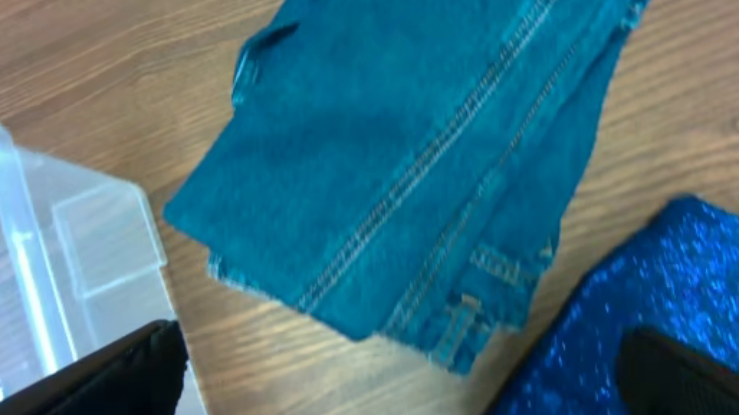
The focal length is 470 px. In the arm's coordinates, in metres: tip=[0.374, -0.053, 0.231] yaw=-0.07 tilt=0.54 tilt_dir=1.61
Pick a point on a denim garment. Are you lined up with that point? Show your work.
Denim garment: pixel (373, 197)
Spot straight below the gripper: (421, 269)
Gap right in the image ≈ -0.029 m
Gap up in the image ≈ 0.042 m
Image right, in the arm's axes = (cos(yaw), sin(yaw)) = (cos(-0.07), sin(-0.07)) = (0.998, -0.070)
Image up, in the arm's axes = (-sin(yaw), cos(yaw)) = (0.070, 0.998)
Move = gap right × image right + gap up × image up = -0.029 × (0.998, -0.070) + 0.042 × (0.070, 0.998) = (-0.026, 0.044) m
Target = tip + move = (0.374, -0.053) + (-0.026, 0.044) = (0.348, -0.009) m
Distance to move = √((-0.026)² + 0.044²) = 0.051 m
Lined up (within 0.02 m)? 0.051 ≥ 0.02, so no
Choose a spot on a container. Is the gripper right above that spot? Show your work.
Container: pixel (35, 227)
Spot straight below the gripper: (421, 269)
Gap right in the image ≈ -0.189 m
Gap up in the image ≈ 0.023 m
Image right, in the arm's axes = (cos(yaw), sin(yaw)) = (cos(-0.07), sin(-0.07)) = (0.998, -0.070)
Image up, in the arm's axes = (-sin(yaw), cos(yaw)) = (0.070, 0.998)
Move = gap right × image right + gap up × image up = -0.189 × (0.998, -0.070) + 0.023 × (0.070, 0.998) = (-0.187, 0.036) m
Target = tip + move = (0.374, -0.053) + (-0.187, 0.036) = (0.187, -0.017) m
Distance to move = √((-0.187)² + 0.036²) = 0.190 m
Lined up (within 0.02 m)? 0.190 ≥ 0.02, so no
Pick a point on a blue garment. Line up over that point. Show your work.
Blue garment: pixel (706, 279)
Spot straight below the gripper: (421, 269)
Gap right in the image ≈ 0.171 m
Gap up in the image ≈ -0.006 m
Image right, in the arm's axes = (cos(yaw), sin(yaw)) = (cos(-0.07), sin(-0.07)) = (0.998, -0.070)
Image up, in the arm's axes = (-sin(yaw), cos(yaw)) = (0.070, 0.998)
Move = gap right × image right + gap up × image up = 0.171 × (0.998, -0.070) + (-0.006) × (0.070, 0.998) = (0.170, -0.018) m
Target = tip + move = (0.374, -0.053) + (0.170, -0.018) = (0.544, -0.071) m
Distance to move = √(0.170² + (-0.018)²) = 0.171 m
Lined up to begin with (within 0.02 m)? 0.171 ≥ 0.02, so no
